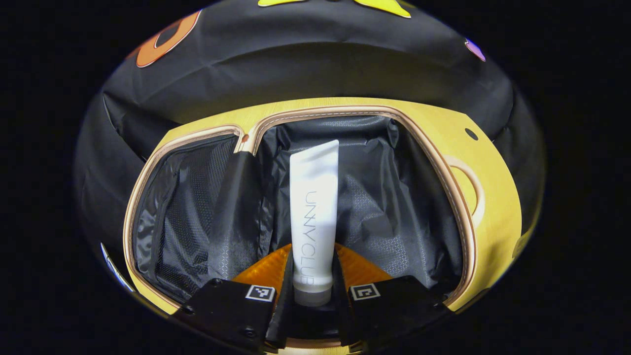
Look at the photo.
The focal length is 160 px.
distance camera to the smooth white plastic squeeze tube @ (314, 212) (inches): 3.9
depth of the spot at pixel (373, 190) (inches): 7.7
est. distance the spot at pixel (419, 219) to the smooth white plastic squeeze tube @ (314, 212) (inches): 5.5
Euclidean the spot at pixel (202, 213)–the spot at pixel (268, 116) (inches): 6.6
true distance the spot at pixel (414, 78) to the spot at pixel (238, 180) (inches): 18.1
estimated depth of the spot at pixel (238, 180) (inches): 5.6
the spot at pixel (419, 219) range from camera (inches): 5.9
